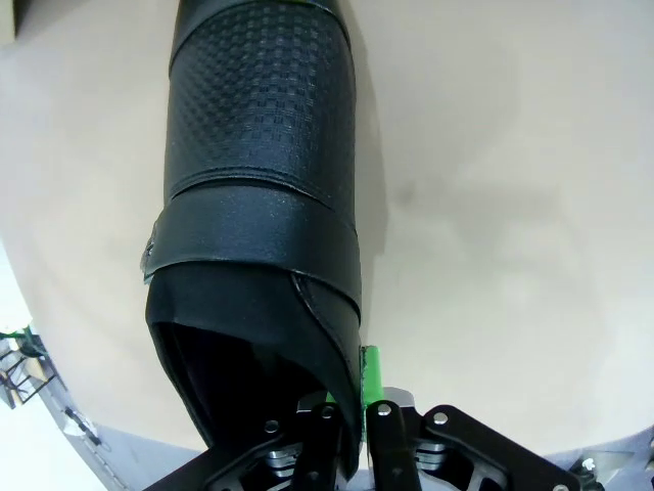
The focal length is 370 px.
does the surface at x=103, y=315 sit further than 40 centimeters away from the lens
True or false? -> false
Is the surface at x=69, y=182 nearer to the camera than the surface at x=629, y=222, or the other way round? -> The surface at x=629, y=222 is closer.
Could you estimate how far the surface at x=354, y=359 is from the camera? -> 10.9 centimeters or so.
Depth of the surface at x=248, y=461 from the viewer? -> About 8.5 centimeters from the camera.
